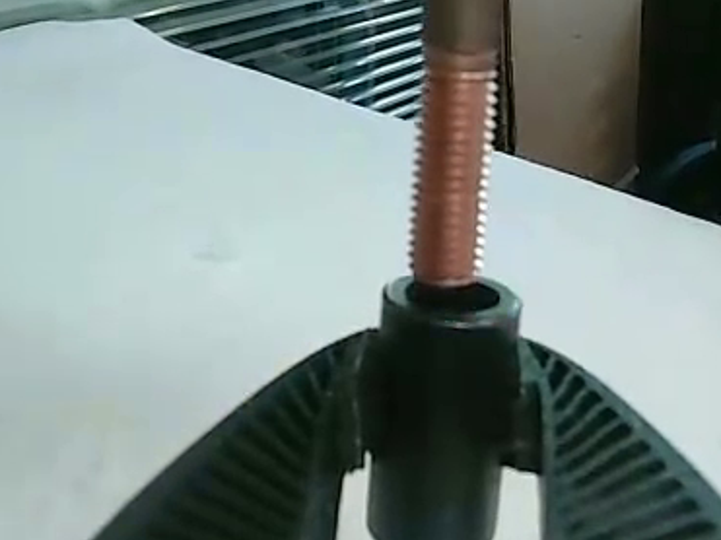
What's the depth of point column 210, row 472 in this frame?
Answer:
10cm.
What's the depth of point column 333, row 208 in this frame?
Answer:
47cm.
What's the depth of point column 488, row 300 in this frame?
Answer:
13cm.
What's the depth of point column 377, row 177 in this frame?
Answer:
50cm.
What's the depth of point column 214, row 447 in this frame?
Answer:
11cm.
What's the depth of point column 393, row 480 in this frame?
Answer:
13cm.
